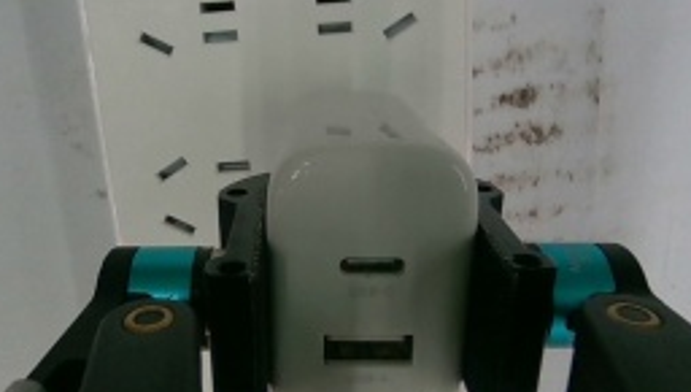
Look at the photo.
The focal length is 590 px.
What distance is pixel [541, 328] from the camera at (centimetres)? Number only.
8.2

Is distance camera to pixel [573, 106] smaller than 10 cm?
no

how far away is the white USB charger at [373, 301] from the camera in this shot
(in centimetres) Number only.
8.9

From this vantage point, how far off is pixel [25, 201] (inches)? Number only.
6.3

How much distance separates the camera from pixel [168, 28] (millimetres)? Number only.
124

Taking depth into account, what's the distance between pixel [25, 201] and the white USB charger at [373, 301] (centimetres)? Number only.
11.9

